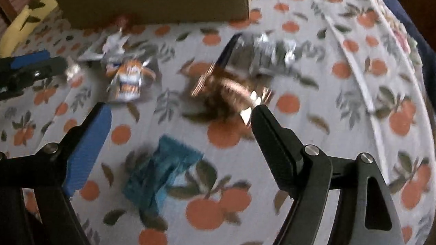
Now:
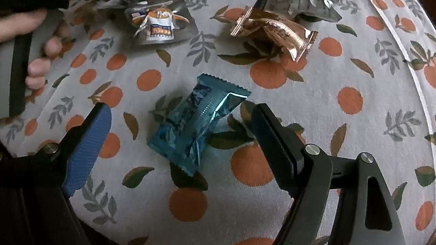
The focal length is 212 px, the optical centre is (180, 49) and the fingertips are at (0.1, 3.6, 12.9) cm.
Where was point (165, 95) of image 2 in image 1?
[134, 150]
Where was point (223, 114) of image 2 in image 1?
[178, 174]
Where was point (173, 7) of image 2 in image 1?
[144, 59]
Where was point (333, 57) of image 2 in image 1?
[289, 115]
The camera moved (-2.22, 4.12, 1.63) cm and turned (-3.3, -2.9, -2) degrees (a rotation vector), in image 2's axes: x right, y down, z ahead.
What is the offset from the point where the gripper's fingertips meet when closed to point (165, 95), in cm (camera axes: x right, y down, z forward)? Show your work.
Match in image 1: (134, 150)
Lens distortion: too large to triangulate
Depth ~ 15.1 cm
Right of the camera = (x - centre x) * depth / focal length = (165 - 180) * 15.1 / 212 = -1.1 cm
Down from the camera = (y - centre y) * depth / focal length = (95 - 49) * 15.1 / 212 = 3.3 cm
Offset = (right, down, depth) - fingertips = (-1.1, 3.3, 15.1) - (0.1, 3.6, 12.9) = (-1.2, -0.3, 2.2) cm
Would closing now pinch that exact spot? no
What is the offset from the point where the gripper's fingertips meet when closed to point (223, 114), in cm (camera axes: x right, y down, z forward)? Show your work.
Match in image 1: (178, 174)
Lens distortion: too large to triangulate
Depth ~ 11.7 cm
Right of the camera ~ 2.5 cm
Down from the camera ~ 3.8 cm
Offset = (right, down, depth) - fingertips = (2.5, 3.8, 11.7) - (0.1, 3.6, 12.9) = (2.4, 0.2, -1.2) cm
Would closing now pinch that exact spot? maybe
